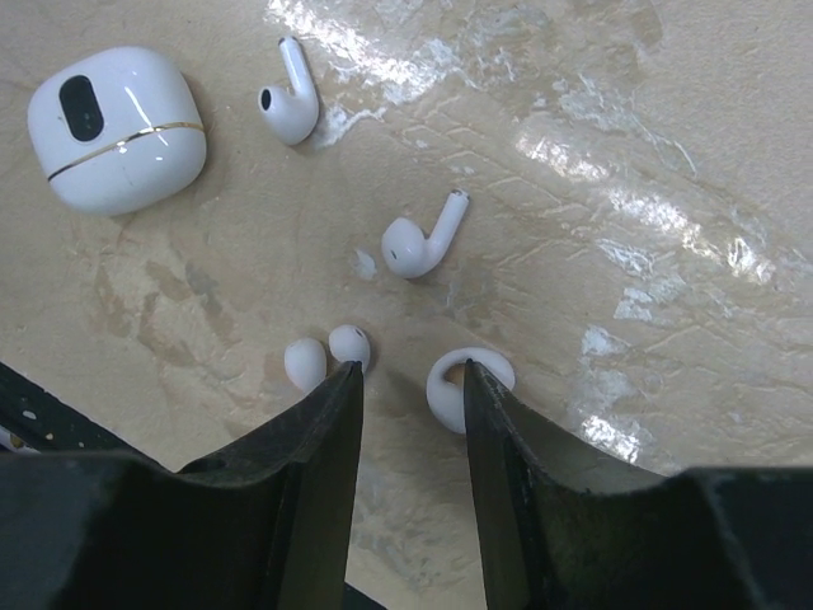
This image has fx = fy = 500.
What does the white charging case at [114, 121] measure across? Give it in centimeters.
5.0 cm.
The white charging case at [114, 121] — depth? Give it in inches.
5.7 in.
